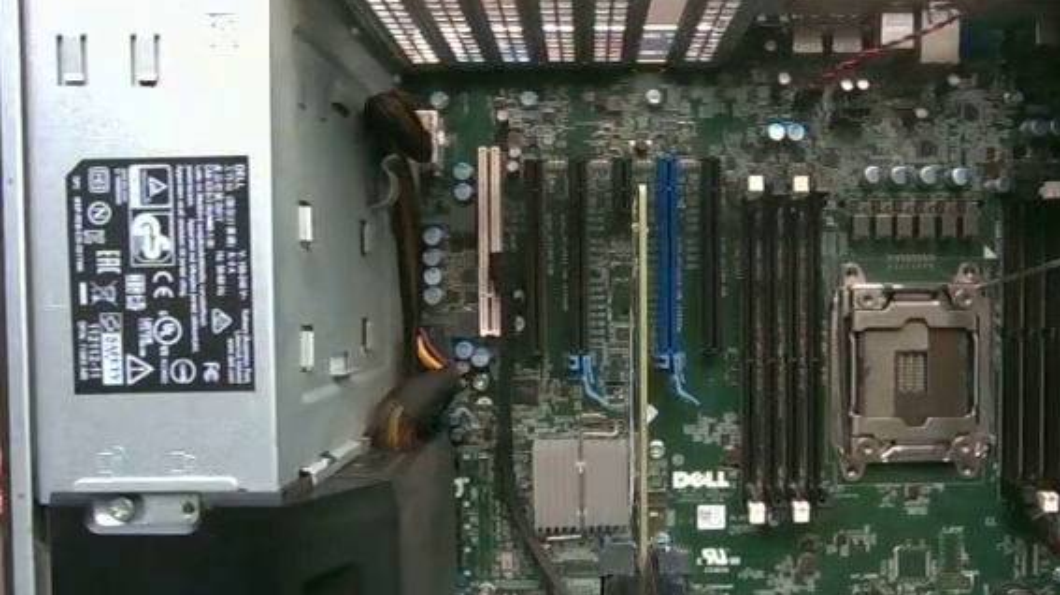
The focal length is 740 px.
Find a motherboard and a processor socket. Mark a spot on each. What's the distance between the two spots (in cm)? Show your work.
Motherboard: pixel (791, 382), depth ~ 34.5 cm
Processor socket: pixel (911, 343), depth ~ 34.5 cm
Offset across the image ~ 6.0 cm
Depth offset = 34.5 - 34.5 = 0.0 cm
Total distance = sqrt(offset across the image**2 + depth offset**2) = sqrt(6.0**2 + 0.0**2) = 6.0 cm
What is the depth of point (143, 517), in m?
0.20
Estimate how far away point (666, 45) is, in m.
0.32
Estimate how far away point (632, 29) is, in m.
0.29
